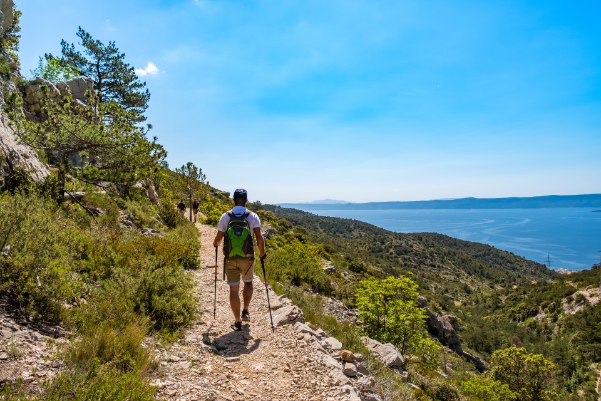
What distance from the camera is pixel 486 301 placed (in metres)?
64.7

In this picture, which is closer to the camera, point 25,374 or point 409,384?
point 25,374

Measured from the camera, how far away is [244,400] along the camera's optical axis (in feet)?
10.7

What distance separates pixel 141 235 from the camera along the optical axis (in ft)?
29.0

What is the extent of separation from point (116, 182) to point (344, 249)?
55.4m

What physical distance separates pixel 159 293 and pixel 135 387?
2699 millimetres

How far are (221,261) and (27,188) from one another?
19.6ft

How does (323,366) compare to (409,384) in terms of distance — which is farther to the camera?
(409,384)

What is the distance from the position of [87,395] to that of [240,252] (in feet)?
9.00

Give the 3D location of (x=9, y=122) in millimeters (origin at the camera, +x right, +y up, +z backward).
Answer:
(-8299, 2220, -7621)

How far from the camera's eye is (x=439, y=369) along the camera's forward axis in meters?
19.6

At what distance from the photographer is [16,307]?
3422 mm

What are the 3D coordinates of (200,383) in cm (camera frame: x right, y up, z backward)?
(-126, -229, -335)

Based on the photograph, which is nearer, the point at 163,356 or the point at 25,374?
the point at 25,374

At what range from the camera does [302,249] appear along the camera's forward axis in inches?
624

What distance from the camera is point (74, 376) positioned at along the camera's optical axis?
239cm

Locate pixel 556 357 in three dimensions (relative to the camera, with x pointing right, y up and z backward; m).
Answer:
(34.85, -21.37, -36.47)

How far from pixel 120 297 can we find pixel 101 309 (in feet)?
1.61

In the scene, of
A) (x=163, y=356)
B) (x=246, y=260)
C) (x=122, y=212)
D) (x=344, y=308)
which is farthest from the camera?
(x=344, y=308)

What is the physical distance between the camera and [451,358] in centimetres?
3102

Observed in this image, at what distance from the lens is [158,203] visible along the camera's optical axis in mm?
19625

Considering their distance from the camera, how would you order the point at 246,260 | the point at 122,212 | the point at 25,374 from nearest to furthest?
the point at 25,374 → the point at 246,260 → the point at 122,212

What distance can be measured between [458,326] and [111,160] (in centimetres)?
5511
